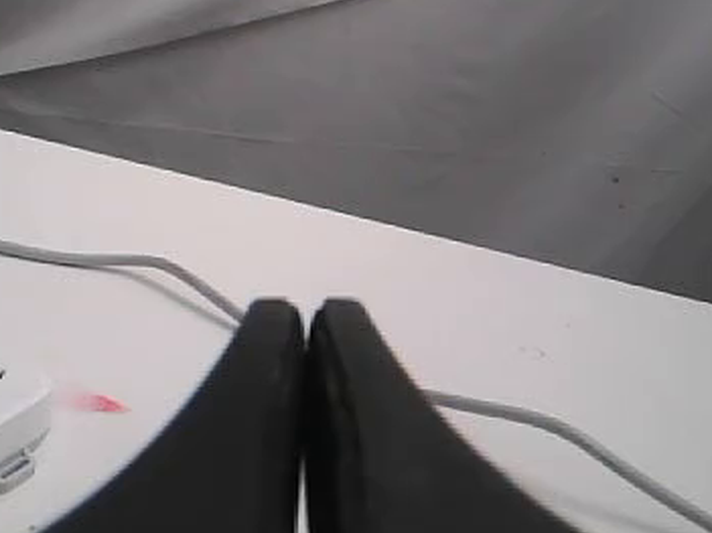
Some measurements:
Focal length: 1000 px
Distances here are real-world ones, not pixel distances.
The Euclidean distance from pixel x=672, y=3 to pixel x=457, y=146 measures 0.317 m.
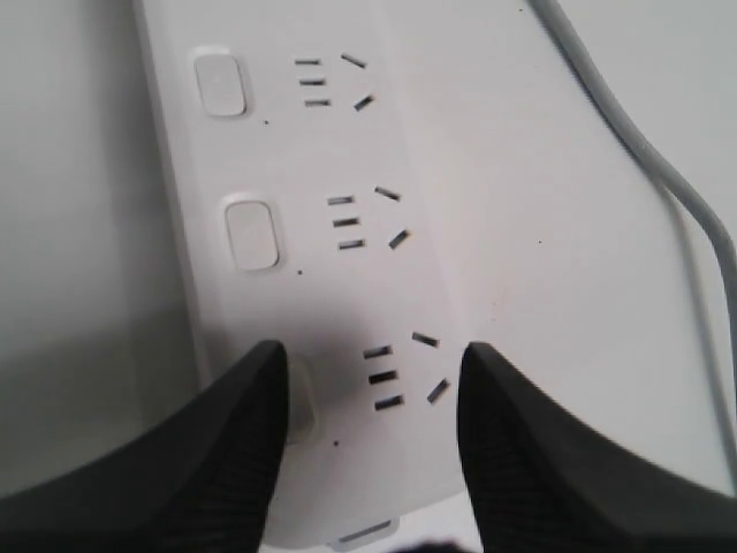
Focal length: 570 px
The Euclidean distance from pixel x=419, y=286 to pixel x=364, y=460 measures 0.049 m.
